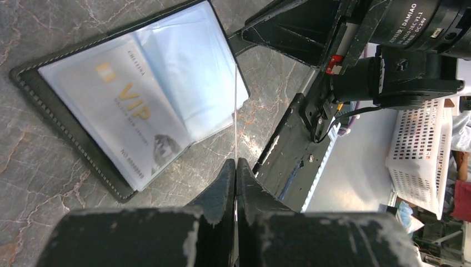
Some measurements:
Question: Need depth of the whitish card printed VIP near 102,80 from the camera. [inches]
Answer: Roughly 6.0 inches

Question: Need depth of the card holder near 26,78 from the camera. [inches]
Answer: Roughly 5.3 inches

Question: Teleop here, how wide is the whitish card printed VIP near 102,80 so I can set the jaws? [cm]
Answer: Roughly 5.7 centimeters

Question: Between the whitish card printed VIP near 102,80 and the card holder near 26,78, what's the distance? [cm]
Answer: Roughly 3.8 centimeters

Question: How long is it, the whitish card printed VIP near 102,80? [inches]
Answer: Roughly 3.7 inches

